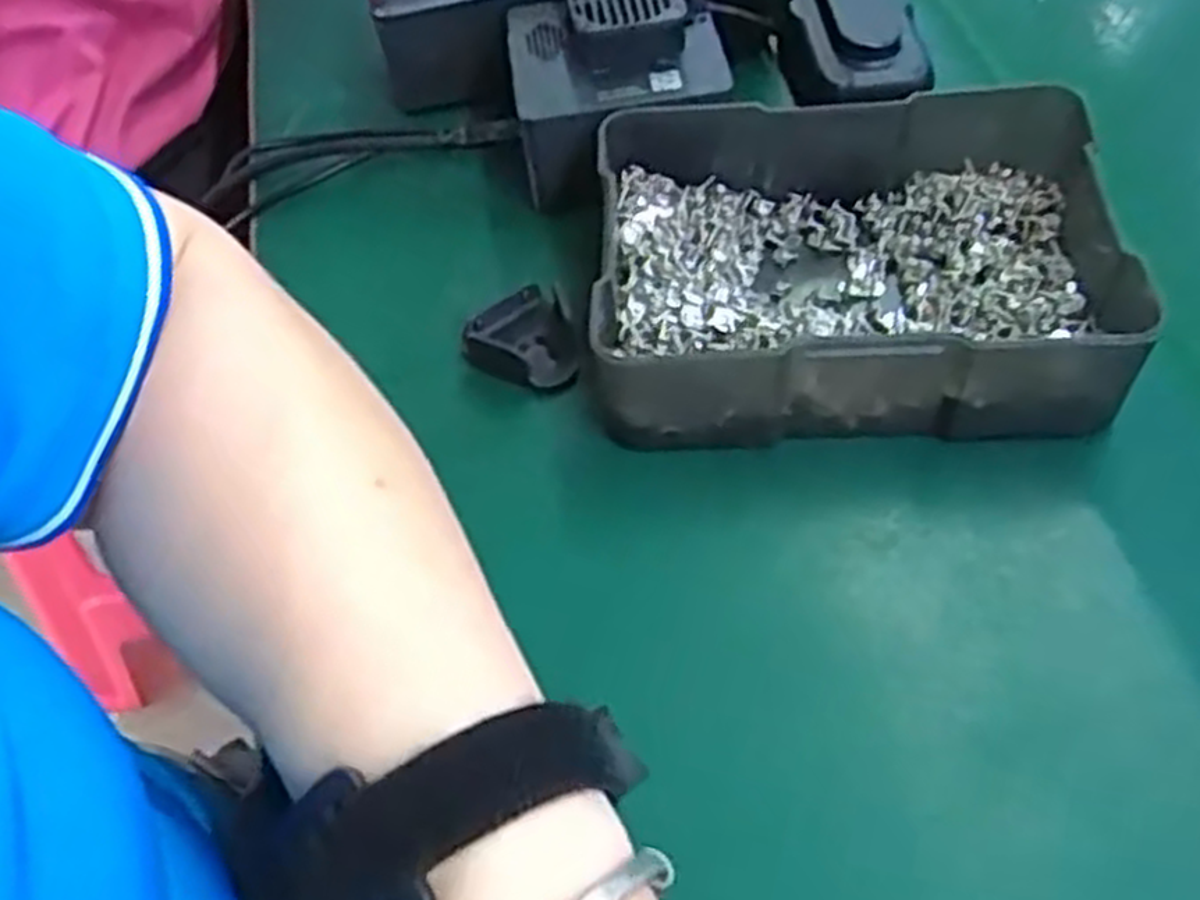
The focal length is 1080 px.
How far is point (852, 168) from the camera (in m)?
0.327
